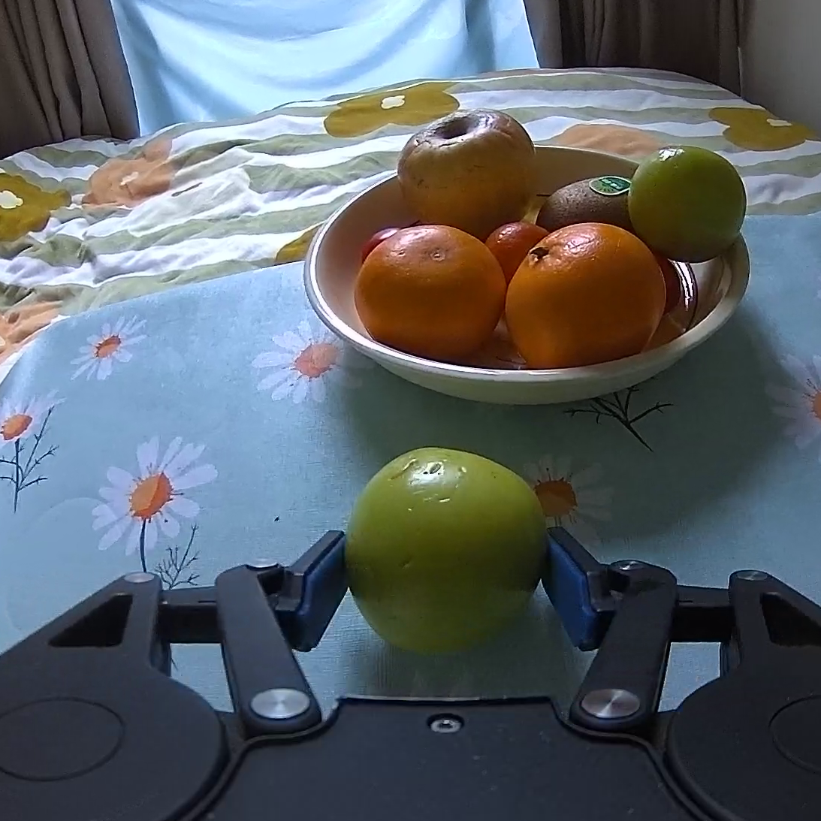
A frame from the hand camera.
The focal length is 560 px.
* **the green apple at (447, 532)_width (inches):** 2
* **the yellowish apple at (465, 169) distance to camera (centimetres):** 24
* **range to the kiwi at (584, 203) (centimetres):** 24
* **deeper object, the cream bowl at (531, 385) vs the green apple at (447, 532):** cream bowl
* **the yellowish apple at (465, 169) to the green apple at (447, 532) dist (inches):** 7
